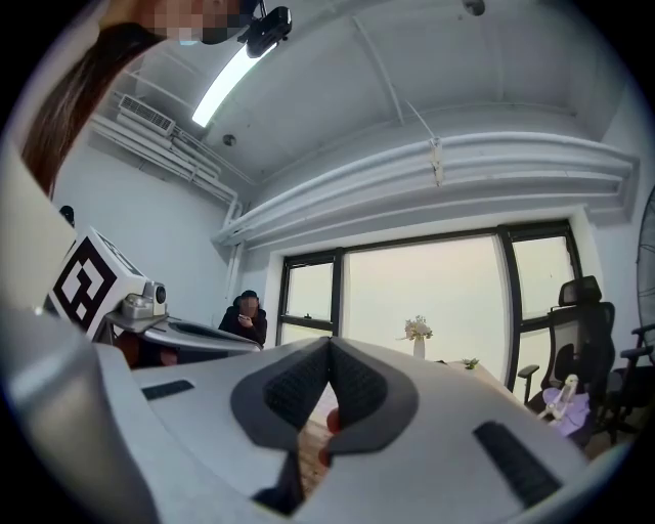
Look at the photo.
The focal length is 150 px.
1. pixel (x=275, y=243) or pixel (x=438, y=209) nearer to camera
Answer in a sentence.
Of the two, pixel (x=275, y=243) and pixel (x=438, y=209), the one nearest the camera is pixel (x=438, y=209).
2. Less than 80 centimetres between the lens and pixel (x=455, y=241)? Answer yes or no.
No.
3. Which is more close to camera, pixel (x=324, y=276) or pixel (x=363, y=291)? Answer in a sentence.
In this photo, of pixel (x=324, y=276) and pixel (x=363, y=291), the one closer to the camera is pixel (x=363, y=291).
